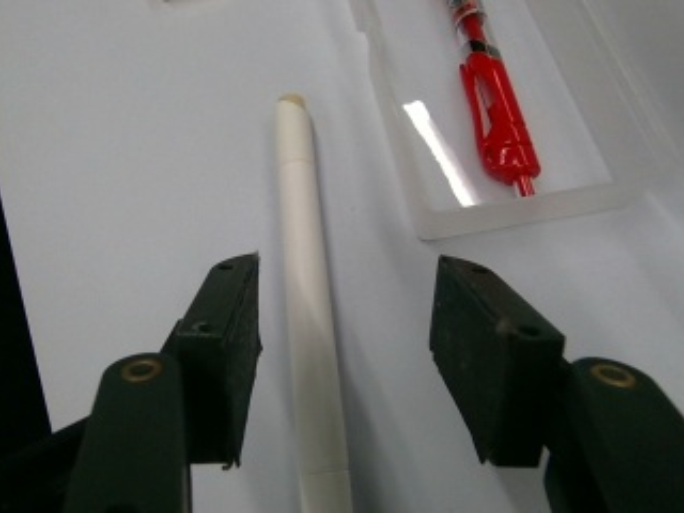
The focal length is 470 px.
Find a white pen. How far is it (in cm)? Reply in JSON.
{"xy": [325, 484], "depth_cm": 11.4}
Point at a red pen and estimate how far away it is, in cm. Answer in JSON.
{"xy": [507, 154], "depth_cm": 14.6}
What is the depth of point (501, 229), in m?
0.147
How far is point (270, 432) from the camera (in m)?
0.129
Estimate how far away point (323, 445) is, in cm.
11.8
